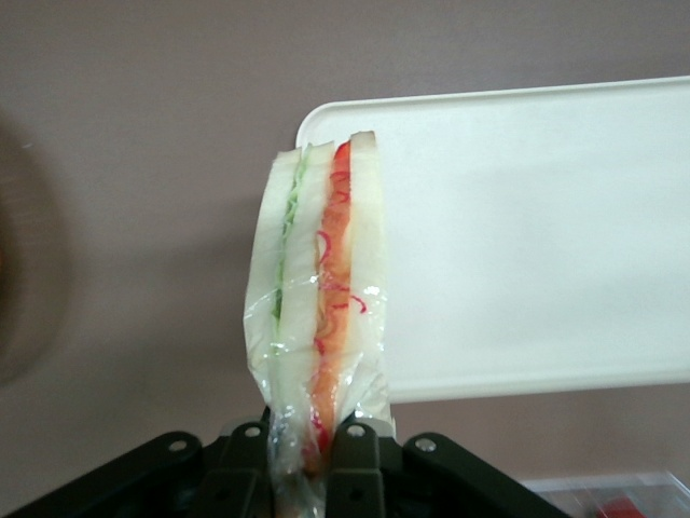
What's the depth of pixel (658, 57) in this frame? 13.0 in
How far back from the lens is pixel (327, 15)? 12.8 in
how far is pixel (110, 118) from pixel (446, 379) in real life 14.6 in
